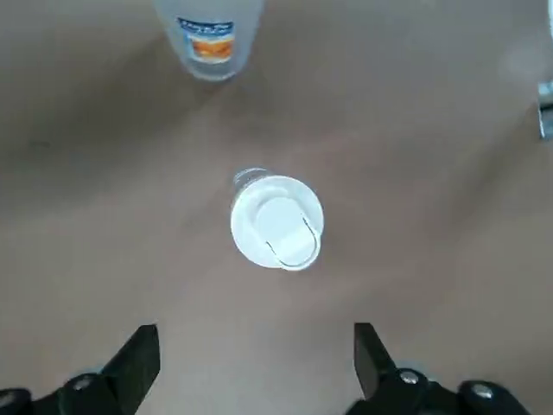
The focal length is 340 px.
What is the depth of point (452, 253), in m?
0.492
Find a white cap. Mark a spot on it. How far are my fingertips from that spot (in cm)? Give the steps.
Where the fingertips would meet: at (259, 326), depth ≈ 15.6 cm
White cap: at (277, 220), depth ≈ 18.1 cm
Forward = object depth - fingertip depth = 18.1 - 15.6 = 2.5 cm
Right of the fingertips ≈ 0.9 cm
Down from the fingertips ≈ -4.8 cm
Total distance = √(forward² + right² + down²) = √(2.5² + 0.9² + (-4.8)²) = 5.5 cm
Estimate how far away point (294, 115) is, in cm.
42.8
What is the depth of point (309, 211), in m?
0.217
